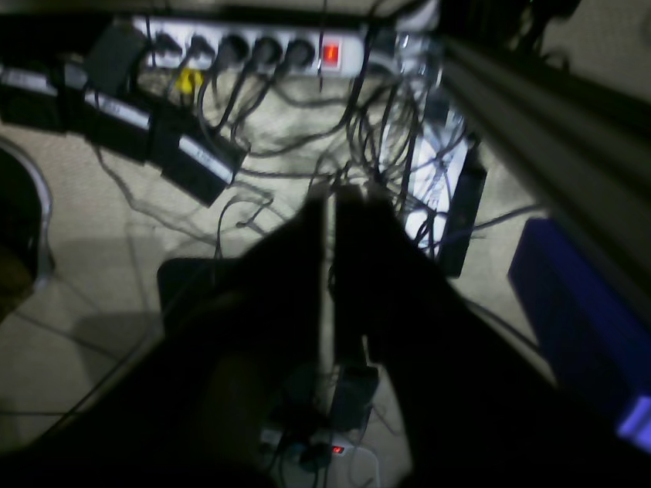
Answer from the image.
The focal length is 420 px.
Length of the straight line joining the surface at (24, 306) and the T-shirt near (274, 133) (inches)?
not in frame
